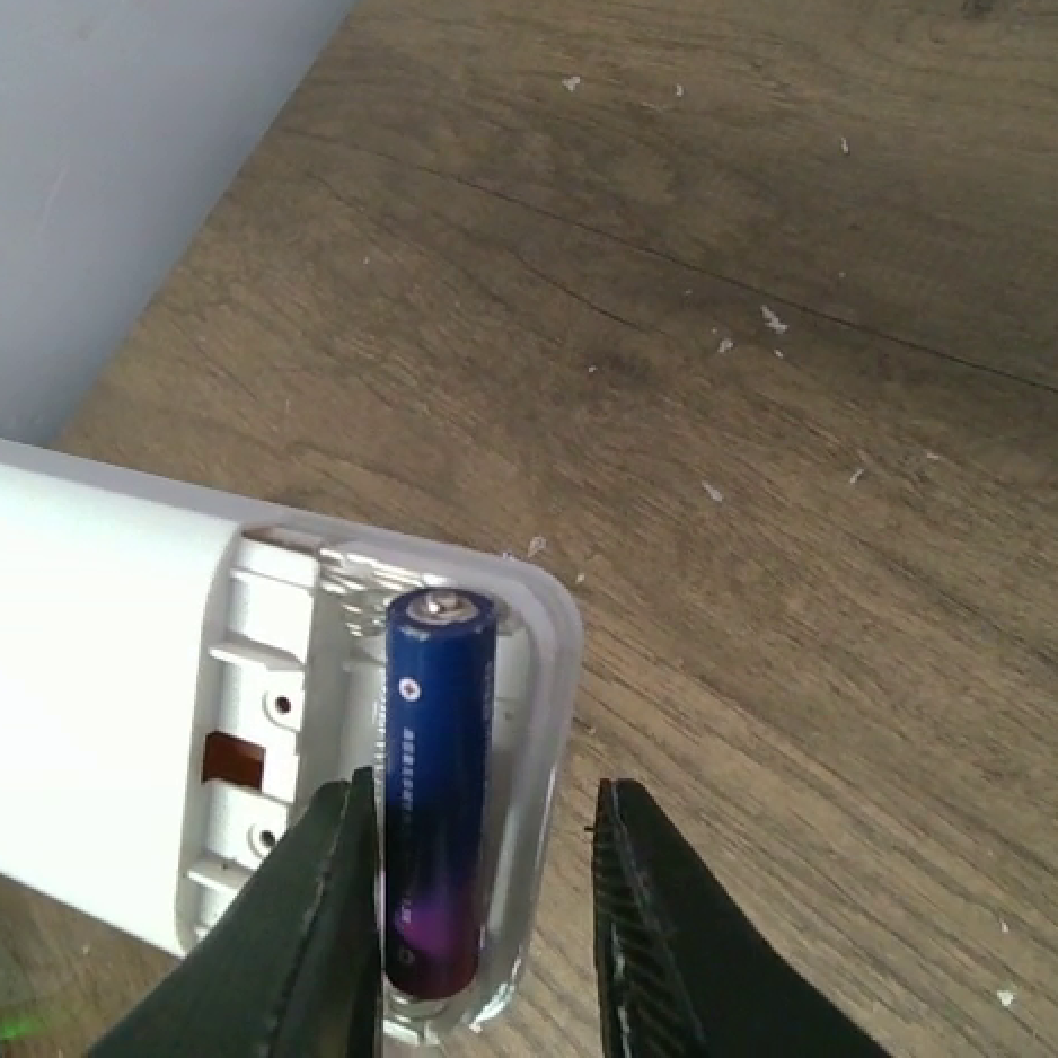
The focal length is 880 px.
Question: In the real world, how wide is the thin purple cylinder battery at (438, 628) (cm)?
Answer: 1.0 cm

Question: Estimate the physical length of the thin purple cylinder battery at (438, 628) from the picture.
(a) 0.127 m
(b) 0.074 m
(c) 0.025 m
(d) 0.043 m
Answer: d

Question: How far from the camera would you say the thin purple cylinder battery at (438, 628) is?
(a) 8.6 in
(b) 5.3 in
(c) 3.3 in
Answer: c

